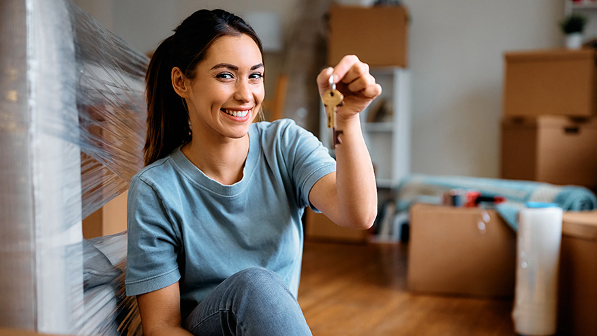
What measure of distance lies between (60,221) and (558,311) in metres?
1.69

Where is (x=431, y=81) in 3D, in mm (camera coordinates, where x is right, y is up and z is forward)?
(977, 634, 3844)

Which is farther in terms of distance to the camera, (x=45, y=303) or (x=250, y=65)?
(x=250, y=65)

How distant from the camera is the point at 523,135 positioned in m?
3.08

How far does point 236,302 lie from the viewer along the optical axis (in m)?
0.82

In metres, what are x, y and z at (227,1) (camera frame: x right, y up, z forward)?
(-0.24, 0.58, 1.82)

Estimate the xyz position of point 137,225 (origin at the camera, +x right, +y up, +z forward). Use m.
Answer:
(-0.28, -0.10, 0.90)

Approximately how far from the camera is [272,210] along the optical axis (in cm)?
100

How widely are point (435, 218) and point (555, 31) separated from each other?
6.81 feet

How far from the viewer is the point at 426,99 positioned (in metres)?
3.88

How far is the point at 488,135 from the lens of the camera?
3.74 m

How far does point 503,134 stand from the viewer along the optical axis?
3209 mm

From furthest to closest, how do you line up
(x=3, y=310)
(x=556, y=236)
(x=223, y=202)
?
(x=556, y=236)
(x=223, y=202)
(x=3, y=310)

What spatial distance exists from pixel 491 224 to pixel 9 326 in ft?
6.04

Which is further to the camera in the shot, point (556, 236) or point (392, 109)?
point (392, 109)

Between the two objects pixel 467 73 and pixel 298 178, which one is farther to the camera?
pixel 467 73

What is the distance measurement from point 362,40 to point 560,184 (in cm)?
148

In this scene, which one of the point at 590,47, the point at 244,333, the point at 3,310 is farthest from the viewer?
the point at 590,47

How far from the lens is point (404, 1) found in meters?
3.84

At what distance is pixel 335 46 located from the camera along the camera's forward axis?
3488 millimetres

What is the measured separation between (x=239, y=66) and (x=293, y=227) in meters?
0.33

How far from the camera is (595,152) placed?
2936 mm

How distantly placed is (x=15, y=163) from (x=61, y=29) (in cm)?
20
